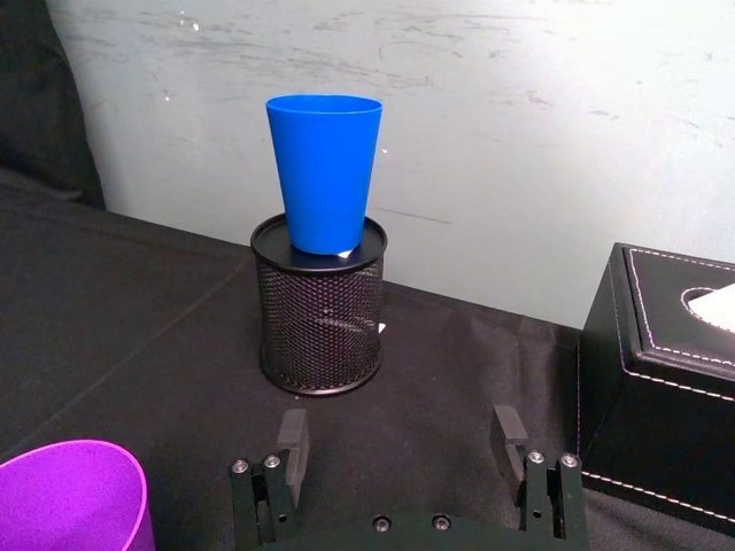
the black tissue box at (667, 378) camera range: 20.0 cm
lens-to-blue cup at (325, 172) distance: 23.3 cm
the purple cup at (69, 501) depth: 16.9 cm
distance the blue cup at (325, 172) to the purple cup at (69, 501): 17.7 cm
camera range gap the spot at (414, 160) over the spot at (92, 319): 27.3 cm
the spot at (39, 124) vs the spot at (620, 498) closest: The spot at (620, 498)
